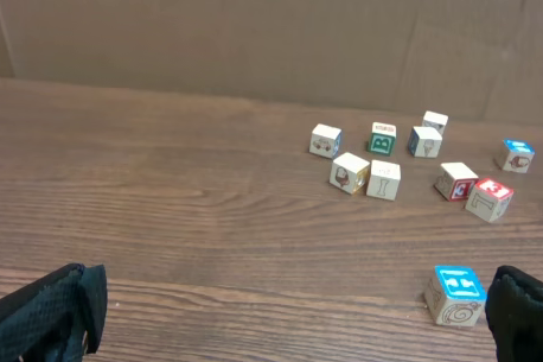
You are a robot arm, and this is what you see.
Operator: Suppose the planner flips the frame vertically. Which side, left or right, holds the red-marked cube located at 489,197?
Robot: Right
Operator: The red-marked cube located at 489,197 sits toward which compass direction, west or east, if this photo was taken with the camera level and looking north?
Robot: East
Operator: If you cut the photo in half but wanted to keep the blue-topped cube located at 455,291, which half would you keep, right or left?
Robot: Right
